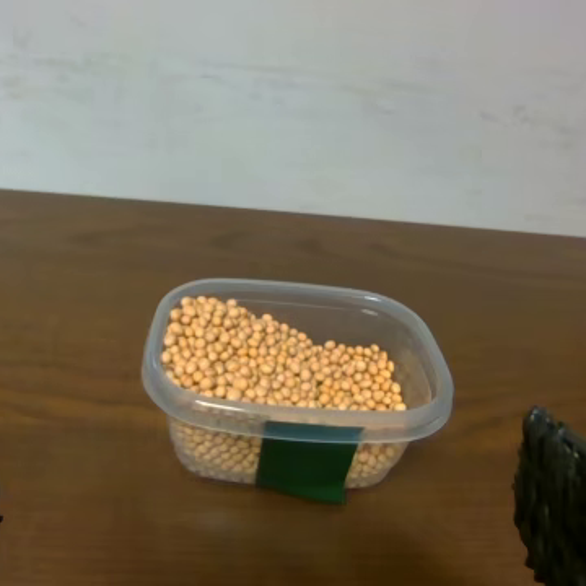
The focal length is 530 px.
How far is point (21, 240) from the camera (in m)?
0.506
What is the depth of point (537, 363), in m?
0.407
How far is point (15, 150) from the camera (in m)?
0.577
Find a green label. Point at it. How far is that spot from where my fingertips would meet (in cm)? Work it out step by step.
Where the fingertips would meet: pixel (241, 484), depth ≈ 9.5 cm
Green label: pixel (303, 466), depth ≈ 26.9 cm
Ahead = object depth − fingertip depth = 26.9 − 9.5 = 17.4 cm
Right of the fingertips ≈ 3.1 cm
Down from the fingertips ≈ 5.5 cm
Distance = √(ahead² + right² + down²) = √(17.4² + 3.1² + 5.5²) = 18.5 cm
